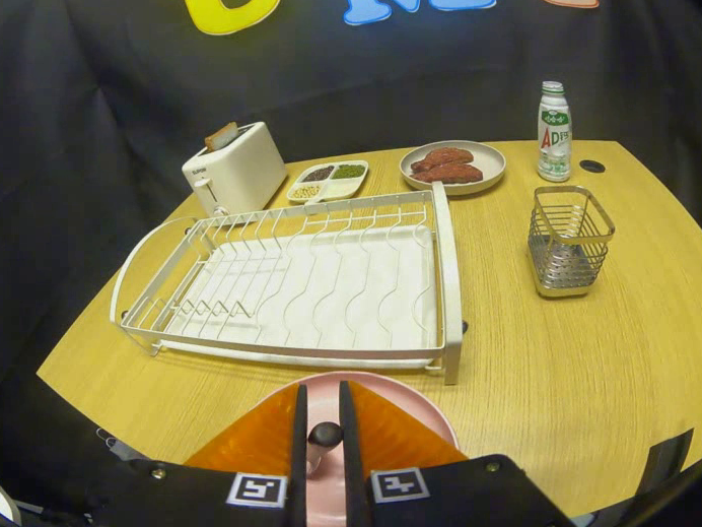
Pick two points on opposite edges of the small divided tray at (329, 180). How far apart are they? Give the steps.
Real size ≈ 15.8 cm
Edges: (290, 187), (367, 177)
Size in pixels = √((367 - 290)² + (187 - 177)²) = 78 px
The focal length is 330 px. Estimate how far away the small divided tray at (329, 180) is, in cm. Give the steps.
Depth = focal length · real size / size in pixels = 330 · 15.8 / 78 = 66.8 cm
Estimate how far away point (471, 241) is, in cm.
40.3
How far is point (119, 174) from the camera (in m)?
0.917
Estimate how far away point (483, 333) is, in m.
0.286
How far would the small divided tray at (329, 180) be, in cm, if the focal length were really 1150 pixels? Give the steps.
Depth = focal length · real size / size in pixels = 1150 · 15.8 / 78 = 232.9 cm
